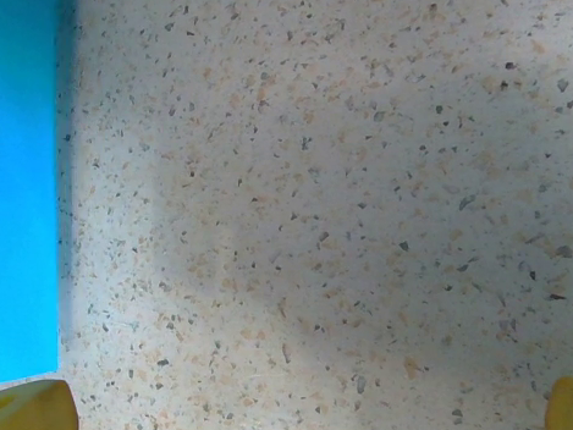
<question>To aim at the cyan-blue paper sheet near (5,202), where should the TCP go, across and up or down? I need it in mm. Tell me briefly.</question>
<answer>It needs 114 mm to the left and 1 mm up.</answer>
